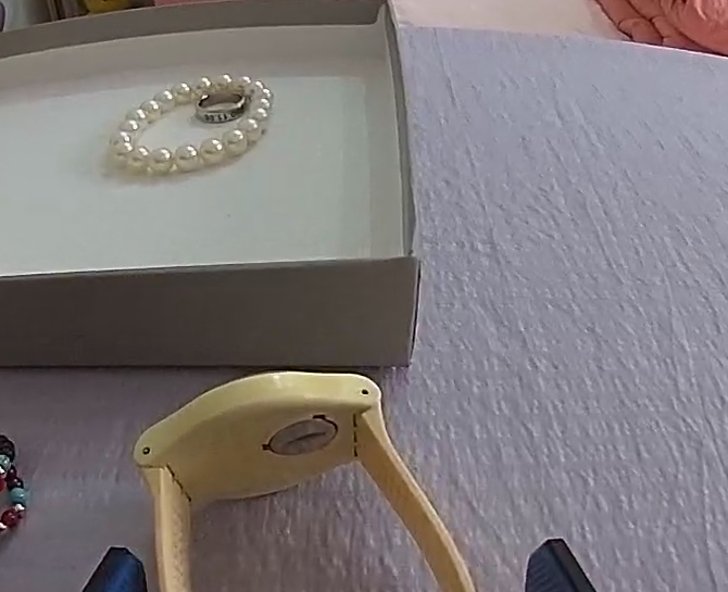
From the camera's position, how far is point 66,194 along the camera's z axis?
23.3 centimetres

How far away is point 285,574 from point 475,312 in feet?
0.299

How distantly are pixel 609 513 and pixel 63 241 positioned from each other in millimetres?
186

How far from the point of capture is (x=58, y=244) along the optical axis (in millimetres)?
210

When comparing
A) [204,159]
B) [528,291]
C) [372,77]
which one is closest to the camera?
[528,291]

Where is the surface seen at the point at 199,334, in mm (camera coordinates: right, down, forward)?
(-39, 9, 158)

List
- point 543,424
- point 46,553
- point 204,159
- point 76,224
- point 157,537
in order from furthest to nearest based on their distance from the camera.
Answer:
point 204,159
point 76,224
point 543,424
point 46,553
point 157,537

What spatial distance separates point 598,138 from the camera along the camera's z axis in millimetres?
266

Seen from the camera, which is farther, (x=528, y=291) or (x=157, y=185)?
(x=157, y=185)

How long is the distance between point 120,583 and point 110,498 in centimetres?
5.1

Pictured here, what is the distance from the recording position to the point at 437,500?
0.142 meters

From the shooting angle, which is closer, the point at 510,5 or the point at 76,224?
the point at 76,224

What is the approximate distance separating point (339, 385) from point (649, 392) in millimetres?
92

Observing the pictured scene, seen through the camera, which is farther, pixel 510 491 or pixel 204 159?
pixel 204 159

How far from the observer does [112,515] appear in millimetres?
138

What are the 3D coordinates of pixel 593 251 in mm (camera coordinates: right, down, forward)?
(74, -16, 208)

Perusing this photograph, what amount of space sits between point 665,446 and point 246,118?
18.9cm

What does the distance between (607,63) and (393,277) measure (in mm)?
254

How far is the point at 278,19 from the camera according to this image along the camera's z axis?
30.6 cm

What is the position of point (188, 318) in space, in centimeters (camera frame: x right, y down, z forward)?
(-4.1, 0.5, 15.4)

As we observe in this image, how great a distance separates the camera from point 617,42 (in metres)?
0.357

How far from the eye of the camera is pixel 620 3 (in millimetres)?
1257

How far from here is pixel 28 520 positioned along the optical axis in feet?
0.444
